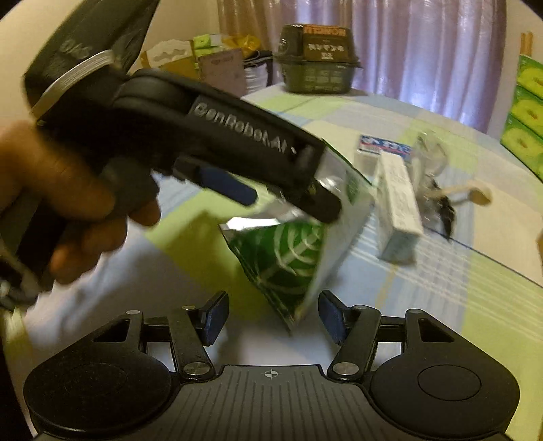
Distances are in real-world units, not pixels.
the point at column 451, row 150 → the point at column 154, row 411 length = 0.492 m
camera range to the point at column 197, row 160 = 0.091 m
extra camera distance the point at column 76, row 289 compared to the point at column 154, row 411 = 0.150 m
